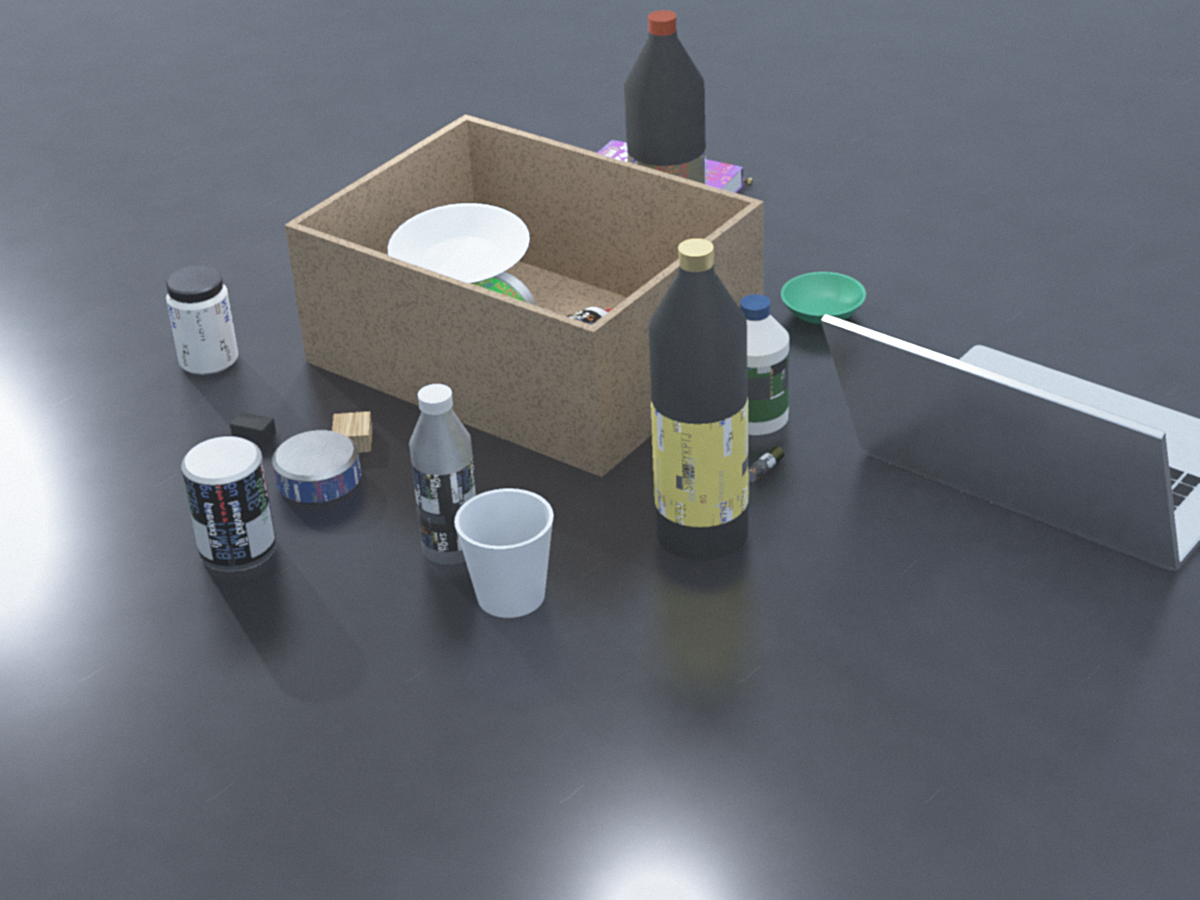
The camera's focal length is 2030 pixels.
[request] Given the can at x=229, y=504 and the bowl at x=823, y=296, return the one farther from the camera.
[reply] The bowl is farther.
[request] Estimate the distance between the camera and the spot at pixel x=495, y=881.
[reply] Around 1.59 m.
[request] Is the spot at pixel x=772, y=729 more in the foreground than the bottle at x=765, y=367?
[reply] yes
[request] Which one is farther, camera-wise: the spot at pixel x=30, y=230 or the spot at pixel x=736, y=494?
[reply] The spot at pixel x=30, y=230 is farther.
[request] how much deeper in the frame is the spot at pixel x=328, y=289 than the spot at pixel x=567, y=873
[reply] Estimated 0.54 m.
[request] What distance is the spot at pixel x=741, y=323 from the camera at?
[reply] Depth: 1.79 m.
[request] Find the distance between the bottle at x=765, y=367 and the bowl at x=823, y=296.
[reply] They're about 0.28 m apart.
